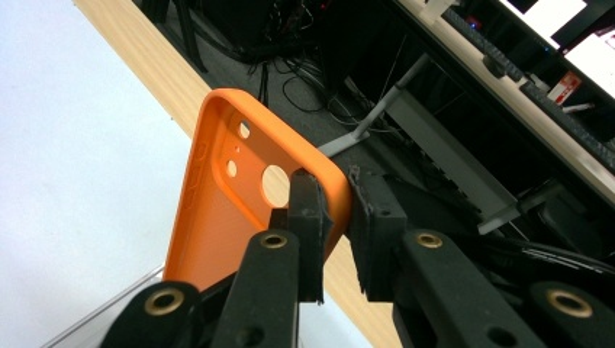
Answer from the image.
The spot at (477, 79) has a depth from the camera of 79.6cm.
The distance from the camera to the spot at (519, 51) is 137.1cm.
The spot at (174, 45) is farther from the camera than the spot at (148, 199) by 116.7cm.
